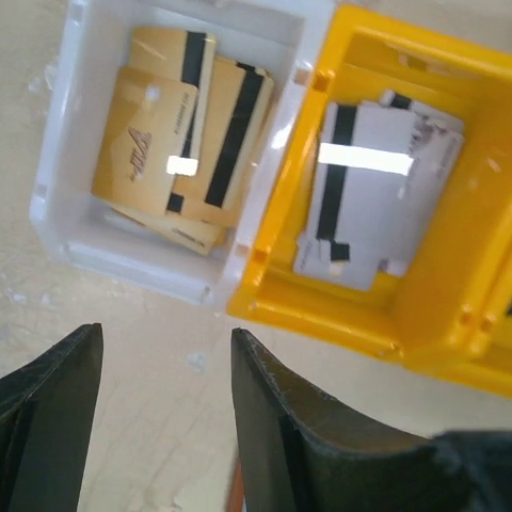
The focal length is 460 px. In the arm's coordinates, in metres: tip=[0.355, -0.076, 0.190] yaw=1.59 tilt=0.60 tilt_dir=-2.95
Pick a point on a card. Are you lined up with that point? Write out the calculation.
Card: at (149, 120)
Spot straight below the gripper: (205, 234)
Offset right in the picture ≈ -0.037 m
Offset up in the picture ≈ 0.075 m
Picture right, in the arm's axes = (cos(yaw), sin(yaw)) = (cos(1.59), sin(1.59)) = (-0.019, 1.000)
Picture up, in the arm's axes = (-sin(yaw), cos(yaw)) = (-1.000, -0.019)
Move = offset right · picture right + offset up · picture up = -0.037 · (-0.019, 1.000) + 0.075 · (-1.000, -0.019) = (-0.074, -0.038) m
Target = tip + move = (0.355, -0.076) + (-0.074, -0.038) = (0.281, -0.114) m
Length of the move = √((-0.074)² + (-0.038)²) = 0.083 m
Lined up (within 0.02 m)? 0.083 ≥ 0.02, so no
